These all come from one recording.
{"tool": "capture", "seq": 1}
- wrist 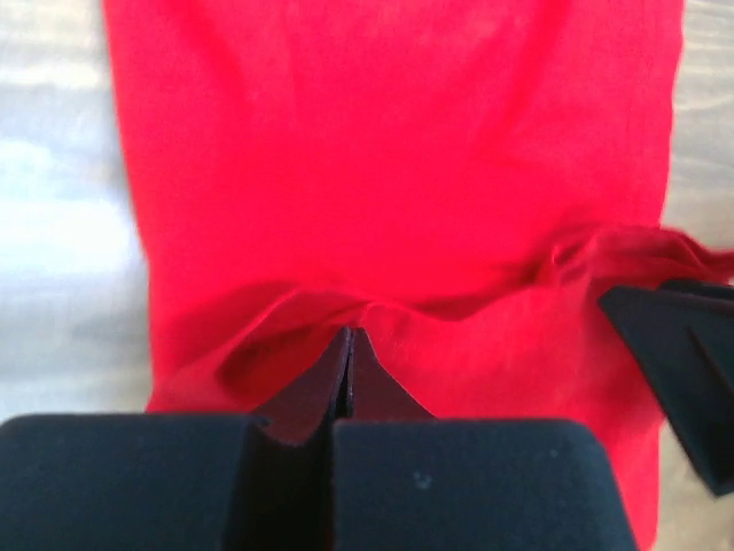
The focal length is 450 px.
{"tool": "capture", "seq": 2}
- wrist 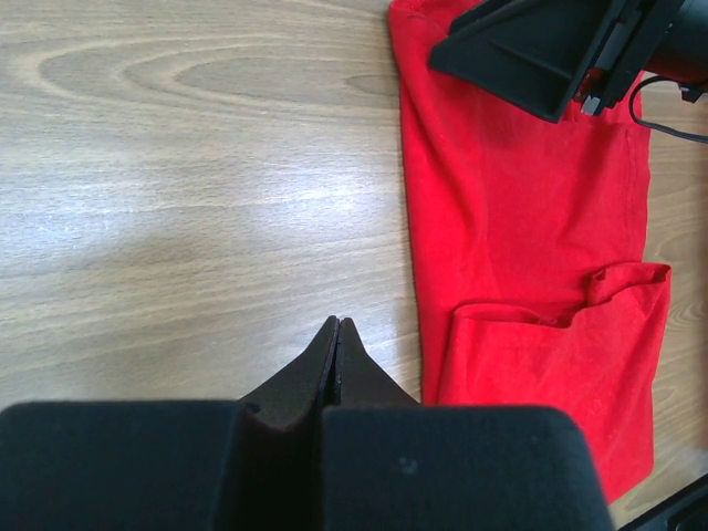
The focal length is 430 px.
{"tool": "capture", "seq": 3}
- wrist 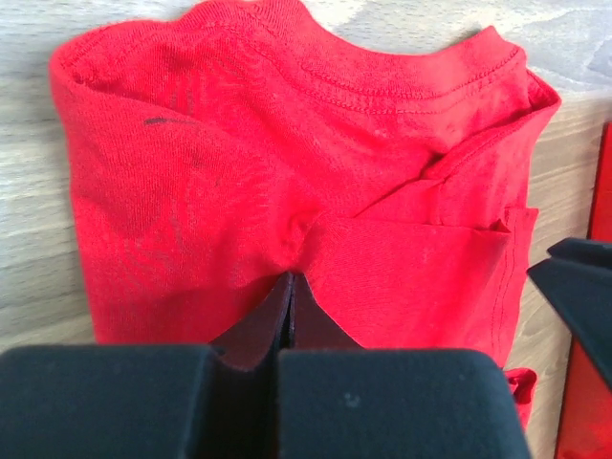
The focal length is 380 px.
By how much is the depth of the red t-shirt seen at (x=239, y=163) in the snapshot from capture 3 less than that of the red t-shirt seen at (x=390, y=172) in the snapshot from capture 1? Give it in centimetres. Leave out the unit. 5.4
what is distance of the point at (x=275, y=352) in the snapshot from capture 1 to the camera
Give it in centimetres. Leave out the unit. 16.5
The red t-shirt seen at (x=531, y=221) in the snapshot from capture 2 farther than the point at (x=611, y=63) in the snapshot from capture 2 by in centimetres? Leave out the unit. 11.6
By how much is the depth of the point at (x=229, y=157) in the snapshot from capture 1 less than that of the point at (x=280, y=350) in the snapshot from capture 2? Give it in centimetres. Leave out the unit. 9.6
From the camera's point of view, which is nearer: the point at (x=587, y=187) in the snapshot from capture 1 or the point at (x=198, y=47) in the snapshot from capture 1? point at (x=198, y=47) in the snapshot from capture 1
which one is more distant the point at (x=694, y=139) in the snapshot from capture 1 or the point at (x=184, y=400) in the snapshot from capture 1 point at (x=694, y=139) in the snapshot from capture 1
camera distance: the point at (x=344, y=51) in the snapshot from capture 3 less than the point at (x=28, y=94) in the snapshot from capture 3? No
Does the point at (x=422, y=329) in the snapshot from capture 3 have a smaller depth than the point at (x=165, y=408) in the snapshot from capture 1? No
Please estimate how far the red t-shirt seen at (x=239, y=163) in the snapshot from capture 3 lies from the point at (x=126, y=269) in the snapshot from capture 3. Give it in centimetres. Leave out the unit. 4.8
